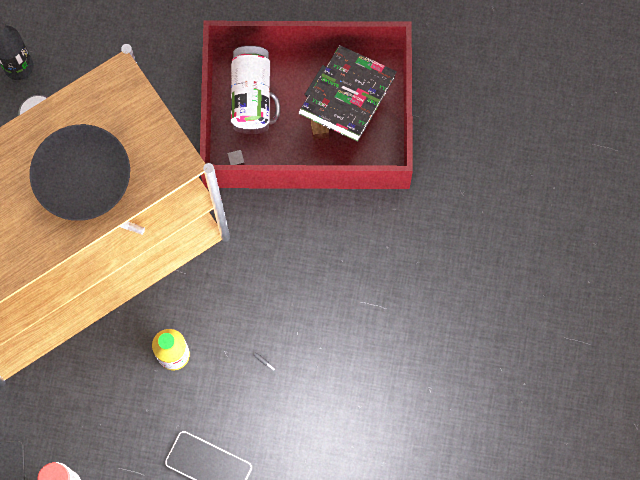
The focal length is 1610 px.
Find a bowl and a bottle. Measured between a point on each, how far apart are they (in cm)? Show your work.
Bowl: at (79, 172), depth ~ 267.5 cm
Bottle: at (170, 349), depth ~ 293.9 cm
Gap in the image plane ~ 33.6 cm
Depth gap = 293.9 - 267.5 = 26.4 cm
Distance = sqrt(gap in the image plane**2 + depth gap**2) = sqrt(33.6**2 + 26.4**2) = 42.7 cm
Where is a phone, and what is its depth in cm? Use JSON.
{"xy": [205, 460], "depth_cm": 300.3}
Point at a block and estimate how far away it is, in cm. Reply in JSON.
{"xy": [319, 130], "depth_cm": 313.6}
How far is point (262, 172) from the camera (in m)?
3.041
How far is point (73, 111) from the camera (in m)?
2.706
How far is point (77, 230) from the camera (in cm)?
265.4
